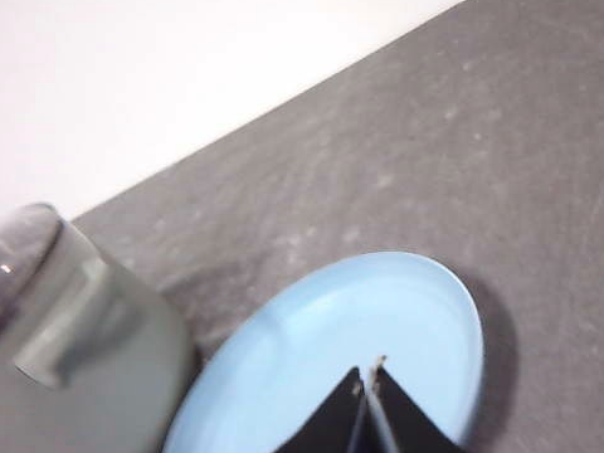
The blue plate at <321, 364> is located 22.2cm from the end effector's fingertips.
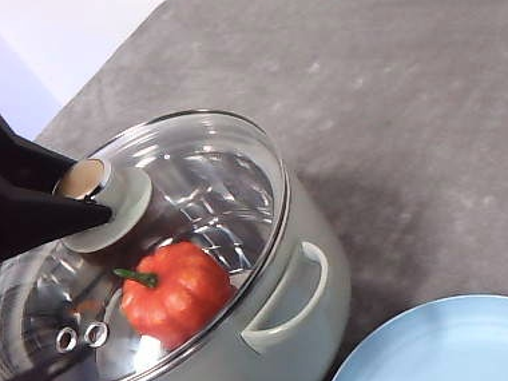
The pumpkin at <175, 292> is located 30.3cm from the end effector's fingertips.
